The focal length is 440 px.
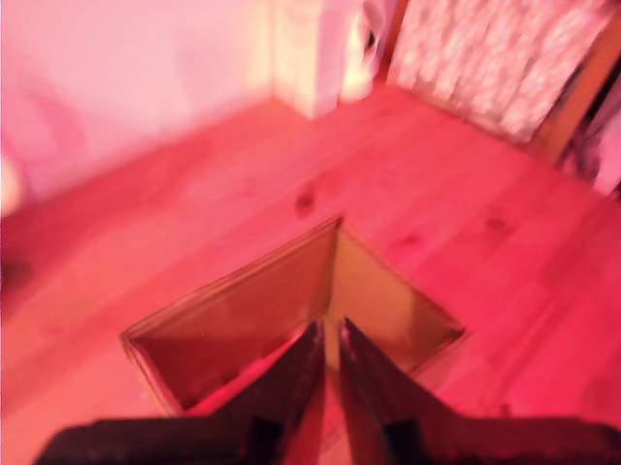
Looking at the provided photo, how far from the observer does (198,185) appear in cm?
54.3

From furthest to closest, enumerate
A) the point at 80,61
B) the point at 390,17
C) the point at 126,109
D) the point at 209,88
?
the point at 390,17, the point at 209,88, the point at 126,109, the point at 80,61

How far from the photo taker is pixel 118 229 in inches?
19.43

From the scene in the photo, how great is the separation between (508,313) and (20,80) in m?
0.54

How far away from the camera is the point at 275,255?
0.27 m

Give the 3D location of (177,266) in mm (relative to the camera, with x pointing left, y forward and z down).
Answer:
(144, 463, 33)

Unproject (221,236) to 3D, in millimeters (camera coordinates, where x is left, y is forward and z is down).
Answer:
(103, 492, 1)

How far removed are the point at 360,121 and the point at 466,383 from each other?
1.300 ft

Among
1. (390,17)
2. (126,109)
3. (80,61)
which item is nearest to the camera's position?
(80,61)

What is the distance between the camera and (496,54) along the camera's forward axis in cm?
62.4

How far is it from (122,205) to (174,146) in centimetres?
11.7

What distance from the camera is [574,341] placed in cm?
42.6

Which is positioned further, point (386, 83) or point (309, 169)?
point (386, 83)

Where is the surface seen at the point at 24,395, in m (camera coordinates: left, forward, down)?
(0.245, 0.372, 0.136)

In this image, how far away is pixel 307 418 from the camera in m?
0.09

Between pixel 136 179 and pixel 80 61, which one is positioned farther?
pixel 136 179

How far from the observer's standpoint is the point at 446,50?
665 mm

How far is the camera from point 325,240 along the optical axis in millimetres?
287

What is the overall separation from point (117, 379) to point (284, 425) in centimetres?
36.7

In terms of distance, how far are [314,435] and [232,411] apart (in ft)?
0.10

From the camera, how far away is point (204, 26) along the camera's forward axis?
539mm

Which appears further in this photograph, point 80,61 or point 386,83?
point 386,83

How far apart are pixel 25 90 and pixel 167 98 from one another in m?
0.16
